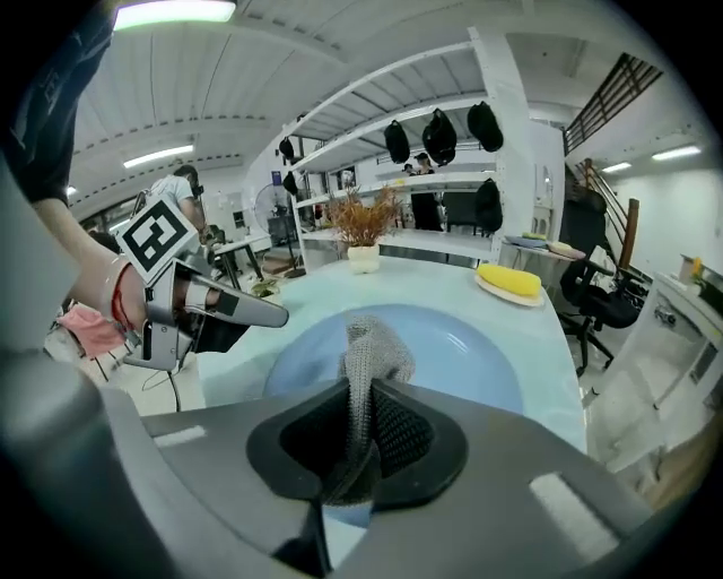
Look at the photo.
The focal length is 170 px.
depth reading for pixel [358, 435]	8.4 cm
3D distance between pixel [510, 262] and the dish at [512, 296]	79.1 cm
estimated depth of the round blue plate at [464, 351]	18.7 cm
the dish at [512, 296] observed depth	28.8 cm
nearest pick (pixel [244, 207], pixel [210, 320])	pixel [210, 320]
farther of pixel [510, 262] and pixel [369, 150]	pixel [369, 150]
